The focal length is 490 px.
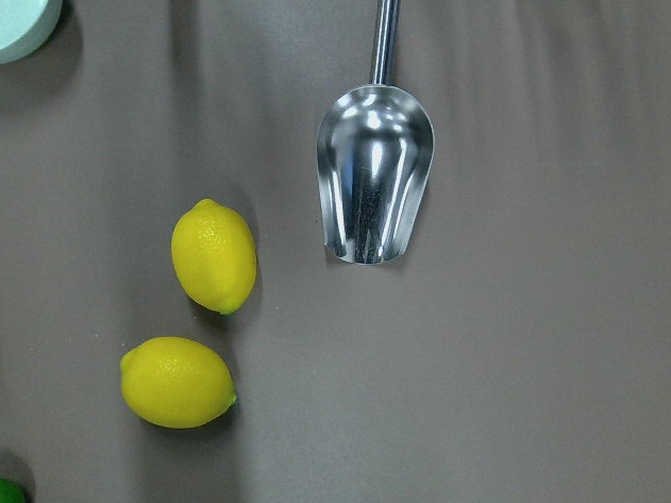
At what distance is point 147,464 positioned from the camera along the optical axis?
1.376 feet

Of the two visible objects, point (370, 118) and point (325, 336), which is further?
point (325, 336)

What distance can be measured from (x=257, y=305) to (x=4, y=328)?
0.708 feet

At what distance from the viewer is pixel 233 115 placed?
435 millimetres

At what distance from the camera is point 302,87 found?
1.439 ft

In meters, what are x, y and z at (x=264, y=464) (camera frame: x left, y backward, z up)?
(0.061, -0.423, -0.182)

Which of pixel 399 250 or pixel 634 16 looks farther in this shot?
pixel 634 16

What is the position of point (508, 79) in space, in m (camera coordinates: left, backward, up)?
(-0.157, -0.445, 0.156)

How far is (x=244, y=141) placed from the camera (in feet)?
1.43

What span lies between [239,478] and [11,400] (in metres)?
0.20

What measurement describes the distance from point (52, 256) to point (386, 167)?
11.64 inches

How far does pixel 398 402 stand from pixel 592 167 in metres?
0.28

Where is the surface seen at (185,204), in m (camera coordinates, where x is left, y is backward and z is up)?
(0.131, -0.430, 0.041)

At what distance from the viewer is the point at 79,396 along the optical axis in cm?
42.0

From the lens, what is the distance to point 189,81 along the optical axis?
1.427 ft

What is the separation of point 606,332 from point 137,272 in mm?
417

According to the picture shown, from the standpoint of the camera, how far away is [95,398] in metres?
0.42

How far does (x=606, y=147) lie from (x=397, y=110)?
20.4cm

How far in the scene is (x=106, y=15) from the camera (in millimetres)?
435

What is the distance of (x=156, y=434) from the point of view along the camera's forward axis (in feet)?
1.38
